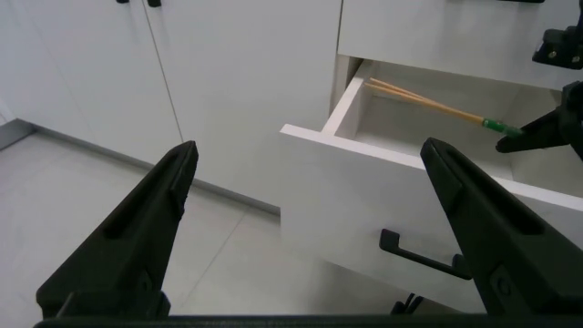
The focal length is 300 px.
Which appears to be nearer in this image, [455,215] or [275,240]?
[455,215]

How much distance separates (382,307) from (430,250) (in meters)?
0.431

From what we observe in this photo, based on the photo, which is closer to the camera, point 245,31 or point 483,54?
point 483,54

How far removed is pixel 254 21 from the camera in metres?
0.512

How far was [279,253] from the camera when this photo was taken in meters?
0.793

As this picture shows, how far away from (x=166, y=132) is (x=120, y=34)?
0.244 m

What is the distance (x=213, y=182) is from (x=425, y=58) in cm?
59.9

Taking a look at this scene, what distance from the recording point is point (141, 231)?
82 mm

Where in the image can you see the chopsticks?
[428,103]

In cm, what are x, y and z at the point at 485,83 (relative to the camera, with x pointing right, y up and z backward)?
(40.2, 18.1, -61.2)

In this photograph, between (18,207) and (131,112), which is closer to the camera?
(131,112)

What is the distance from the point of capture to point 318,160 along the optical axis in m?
0.321

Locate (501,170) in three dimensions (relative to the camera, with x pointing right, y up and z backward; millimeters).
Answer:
(386, 1, -543)

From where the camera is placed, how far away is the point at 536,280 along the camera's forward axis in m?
0.070

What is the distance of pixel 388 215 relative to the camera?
1.085ft

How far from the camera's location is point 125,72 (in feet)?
2.339

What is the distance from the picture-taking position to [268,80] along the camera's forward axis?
0.571 m

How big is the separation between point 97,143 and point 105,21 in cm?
43.9
